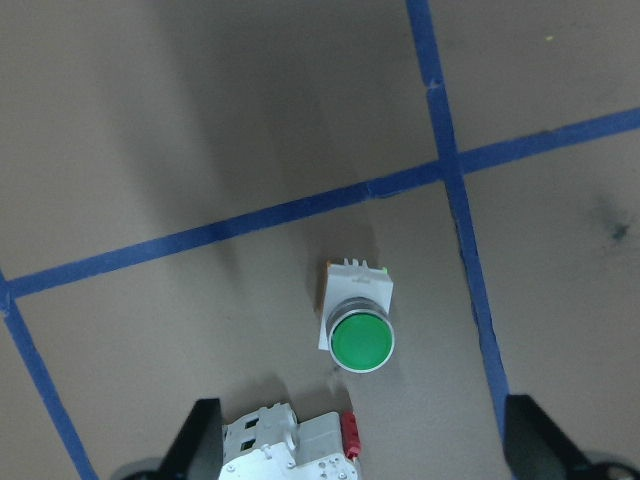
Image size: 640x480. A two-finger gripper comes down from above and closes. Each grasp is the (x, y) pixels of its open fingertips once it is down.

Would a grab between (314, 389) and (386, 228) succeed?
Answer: Yes

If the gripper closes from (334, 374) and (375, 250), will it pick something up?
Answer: Yes

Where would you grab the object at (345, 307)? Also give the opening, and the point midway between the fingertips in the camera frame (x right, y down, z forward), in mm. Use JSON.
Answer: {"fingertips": [[296, 309], [409, 323]], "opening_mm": 52, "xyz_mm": [13, 36, 212]}

